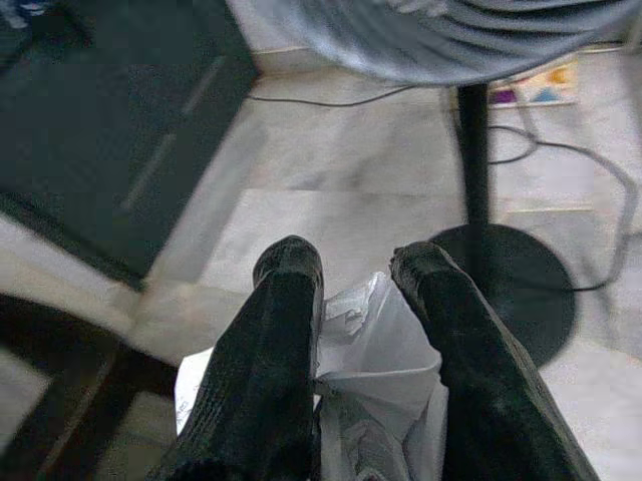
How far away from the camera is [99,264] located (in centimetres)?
89.7

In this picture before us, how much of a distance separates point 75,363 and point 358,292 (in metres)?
0.392

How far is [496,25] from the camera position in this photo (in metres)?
0.212

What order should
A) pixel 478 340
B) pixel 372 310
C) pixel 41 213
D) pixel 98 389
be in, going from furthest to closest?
pixel 41 213 → pixel 98 389 → pixel 372 310 → pixel 478 340

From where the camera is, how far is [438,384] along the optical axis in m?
0.062

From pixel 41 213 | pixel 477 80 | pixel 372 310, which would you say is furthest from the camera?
pixel 41 213

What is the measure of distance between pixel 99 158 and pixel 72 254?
0.688 ft

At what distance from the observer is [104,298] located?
0.915 meters

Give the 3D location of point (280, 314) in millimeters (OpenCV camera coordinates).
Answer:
(-6, 12, 65)

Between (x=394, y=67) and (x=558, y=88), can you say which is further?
(x=558, y=88)

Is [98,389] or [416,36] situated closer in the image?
[416,36]

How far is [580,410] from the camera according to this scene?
585mm

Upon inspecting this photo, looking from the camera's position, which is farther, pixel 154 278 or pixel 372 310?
pixel 154 278

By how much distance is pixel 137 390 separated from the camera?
43.2 cm

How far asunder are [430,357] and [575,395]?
2.202ft

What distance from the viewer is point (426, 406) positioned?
0.063 metres

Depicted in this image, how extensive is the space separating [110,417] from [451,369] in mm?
441

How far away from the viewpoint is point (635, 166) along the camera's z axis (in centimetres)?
73.3

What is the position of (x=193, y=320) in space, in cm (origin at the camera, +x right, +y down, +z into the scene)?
(-27.8, 18.3, 89.3)

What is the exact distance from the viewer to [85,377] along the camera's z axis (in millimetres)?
381

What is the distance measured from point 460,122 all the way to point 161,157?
31.58 inches

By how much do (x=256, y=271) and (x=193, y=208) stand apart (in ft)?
3.440

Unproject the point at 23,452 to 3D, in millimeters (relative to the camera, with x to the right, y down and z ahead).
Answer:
(-250, 183, 347)
